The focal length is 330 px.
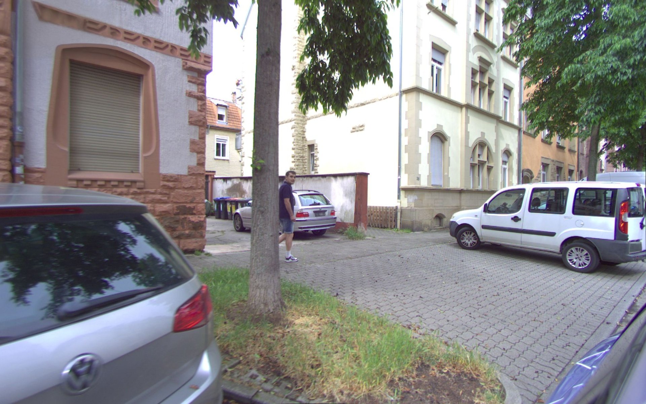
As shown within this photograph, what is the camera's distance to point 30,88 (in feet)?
18.3

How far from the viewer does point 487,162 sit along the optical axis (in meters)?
16.4

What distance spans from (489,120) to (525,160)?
19.0 ft

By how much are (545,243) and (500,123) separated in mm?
12326

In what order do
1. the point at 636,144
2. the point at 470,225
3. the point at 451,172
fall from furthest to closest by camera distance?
the point at 636,144 → the point at 451,172 → the point at 470,225

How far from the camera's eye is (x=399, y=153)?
1314 centimetres

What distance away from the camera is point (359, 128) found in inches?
587

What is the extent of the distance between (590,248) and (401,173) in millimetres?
7174

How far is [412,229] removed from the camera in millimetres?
12723

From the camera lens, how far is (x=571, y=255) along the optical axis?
6905 mm

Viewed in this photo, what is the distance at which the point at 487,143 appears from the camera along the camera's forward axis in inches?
646

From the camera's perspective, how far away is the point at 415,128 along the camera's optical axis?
12.8 metres

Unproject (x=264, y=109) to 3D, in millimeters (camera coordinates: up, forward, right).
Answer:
(879, 3461, -557)

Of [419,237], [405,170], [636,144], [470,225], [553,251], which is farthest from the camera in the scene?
[636,144]

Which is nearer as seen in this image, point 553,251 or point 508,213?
point 553,251

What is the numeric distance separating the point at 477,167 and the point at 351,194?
26.6 ft

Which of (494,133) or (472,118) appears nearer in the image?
(472,118)

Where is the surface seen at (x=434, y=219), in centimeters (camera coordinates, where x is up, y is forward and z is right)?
(-84, 1369, 474)

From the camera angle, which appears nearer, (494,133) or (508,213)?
(508,213)

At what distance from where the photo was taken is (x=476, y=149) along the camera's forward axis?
15.8 meters

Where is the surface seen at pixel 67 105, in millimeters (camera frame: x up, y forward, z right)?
(1580, 5952, -4474)

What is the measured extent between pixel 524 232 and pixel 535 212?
1.63 feet

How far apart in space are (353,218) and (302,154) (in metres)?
7.86
